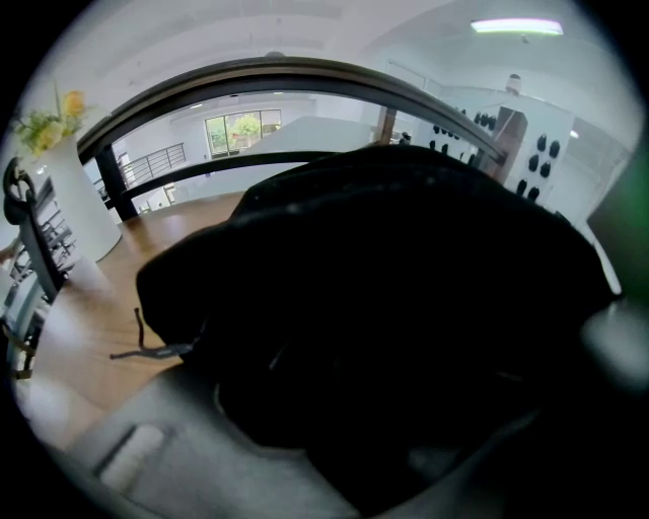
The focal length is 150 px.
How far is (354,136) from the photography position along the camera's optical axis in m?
1.577

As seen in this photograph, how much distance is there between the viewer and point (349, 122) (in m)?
1.495

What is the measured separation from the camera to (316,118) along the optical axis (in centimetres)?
139.4

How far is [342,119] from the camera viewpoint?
1.470 meters

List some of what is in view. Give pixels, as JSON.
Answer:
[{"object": "thin drawstring", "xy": [153, 350]}]

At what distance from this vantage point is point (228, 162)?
0.308 m

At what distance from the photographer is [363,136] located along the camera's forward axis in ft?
5.254

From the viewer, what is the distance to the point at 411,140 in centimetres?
290.9

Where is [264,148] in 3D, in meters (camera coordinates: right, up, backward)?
(-0.719, 1.183, -1.371)

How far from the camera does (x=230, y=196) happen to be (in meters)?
0.281

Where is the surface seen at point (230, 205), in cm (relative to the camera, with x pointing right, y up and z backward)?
(-19.2, 10.1, -25.5)

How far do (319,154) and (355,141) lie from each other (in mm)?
1746
